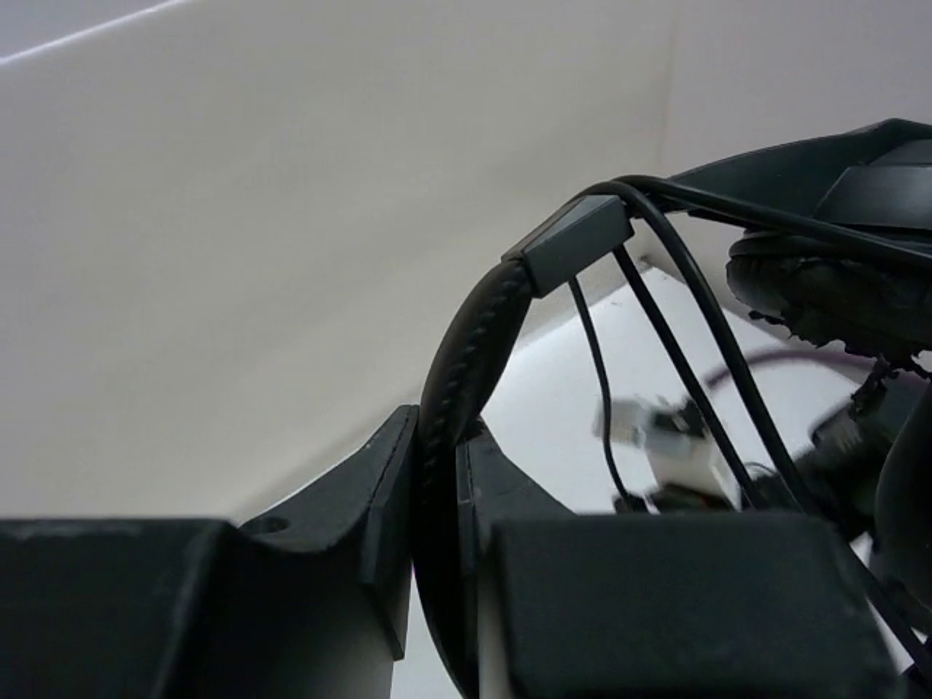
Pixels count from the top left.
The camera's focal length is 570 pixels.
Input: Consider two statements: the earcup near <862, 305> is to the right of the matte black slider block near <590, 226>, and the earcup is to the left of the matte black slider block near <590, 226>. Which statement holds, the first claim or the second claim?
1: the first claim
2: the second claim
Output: 1
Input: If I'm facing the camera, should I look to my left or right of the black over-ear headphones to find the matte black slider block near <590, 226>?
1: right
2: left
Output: 1
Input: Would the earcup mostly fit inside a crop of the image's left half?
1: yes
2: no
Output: 2
